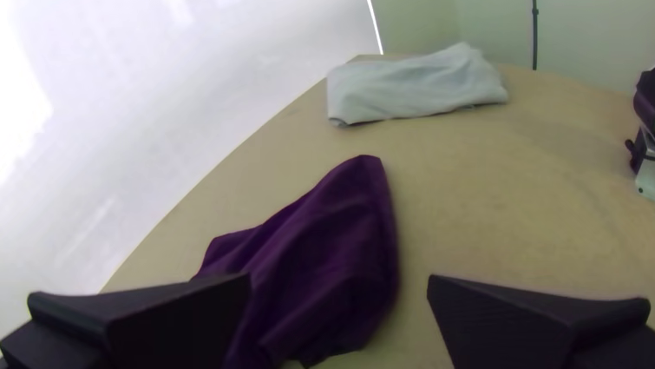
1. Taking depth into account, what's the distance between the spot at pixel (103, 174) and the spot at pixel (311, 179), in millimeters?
About 415 mm apart.
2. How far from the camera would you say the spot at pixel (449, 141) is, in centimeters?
I'd say 39.6 cm.
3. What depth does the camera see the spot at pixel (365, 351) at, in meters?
I'd say 0.228 m.
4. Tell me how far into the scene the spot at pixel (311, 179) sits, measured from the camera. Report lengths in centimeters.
About 42.1 cm from the camera.
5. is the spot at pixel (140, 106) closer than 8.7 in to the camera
No
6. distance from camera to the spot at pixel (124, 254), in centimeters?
Looks like 51.9 cm.
